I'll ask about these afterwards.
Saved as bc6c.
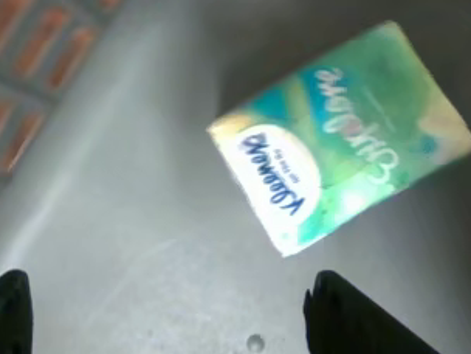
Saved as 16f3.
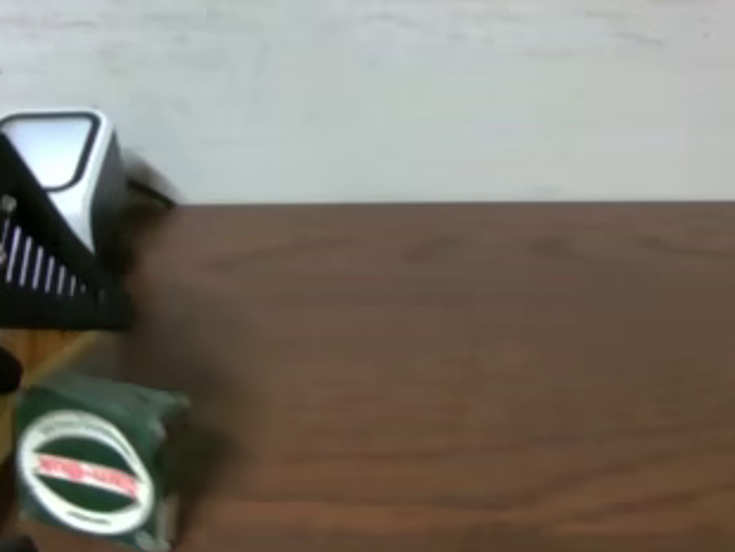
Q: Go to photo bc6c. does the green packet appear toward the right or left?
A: Right
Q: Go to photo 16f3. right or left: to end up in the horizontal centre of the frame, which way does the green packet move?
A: Right
